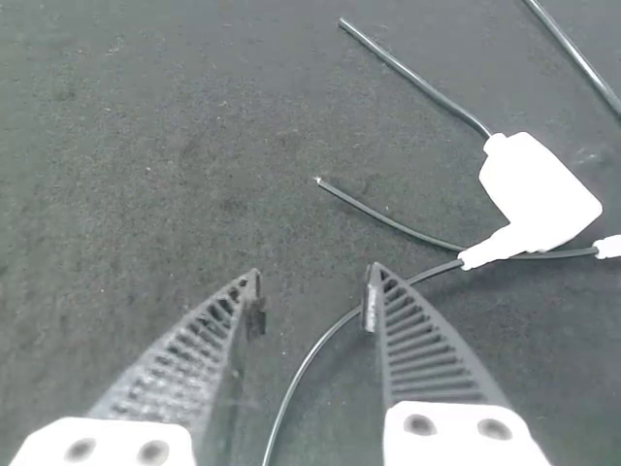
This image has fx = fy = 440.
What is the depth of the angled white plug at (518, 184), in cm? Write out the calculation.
True span ≈ 5.4 cm
Opposite edges: (507, 137), (534, 251)
Span in pixels = √((534 − 507)² + (251 − 137)²) = 117 px
Depth = focal length × true span ÷ span in pixels = 440 × 5.4 ÷ 117 = 20.3 cm
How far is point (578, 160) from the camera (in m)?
0.219
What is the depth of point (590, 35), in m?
0.258
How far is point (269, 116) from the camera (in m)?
0.243
